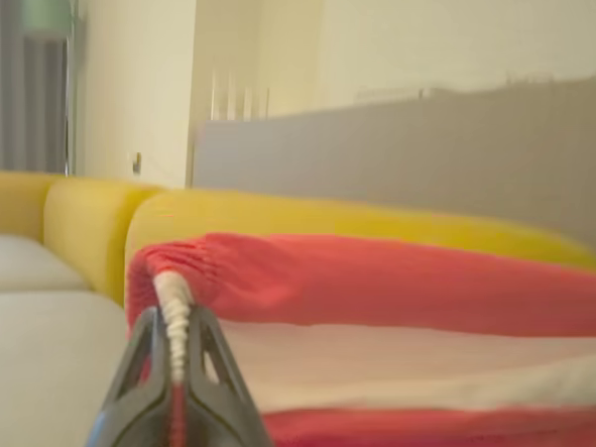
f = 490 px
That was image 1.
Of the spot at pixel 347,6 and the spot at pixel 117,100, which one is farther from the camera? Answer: The spot at pixel 117,100
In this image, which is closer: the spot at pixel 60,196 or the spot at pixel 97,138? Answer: The spot at pixel 60,196
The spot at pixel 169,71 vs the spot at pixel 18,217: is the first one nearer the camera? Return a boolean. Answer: True
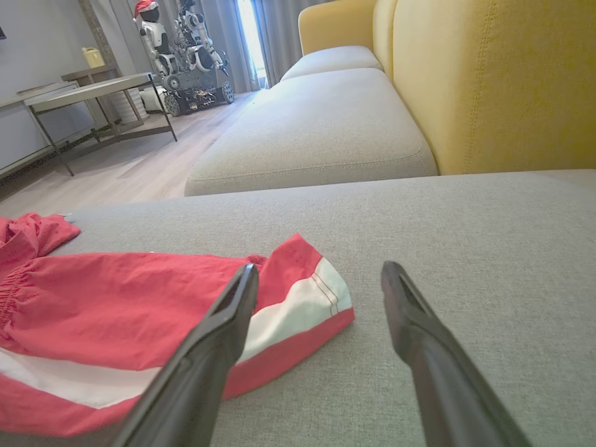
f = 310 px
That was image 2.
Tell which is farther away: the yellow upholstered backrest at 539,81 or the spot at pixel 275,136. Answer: The spot at pixel 275,136
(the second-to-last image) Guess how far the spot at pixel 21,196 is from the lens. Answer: 8 ft
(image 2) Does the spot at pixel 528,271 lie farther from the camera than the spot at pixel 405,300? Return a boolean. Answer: True
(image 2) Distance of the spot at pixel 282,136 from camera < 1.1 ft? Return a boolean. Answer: False
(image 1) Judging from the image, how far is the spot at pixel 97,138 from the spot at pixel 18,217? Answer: 2 ft
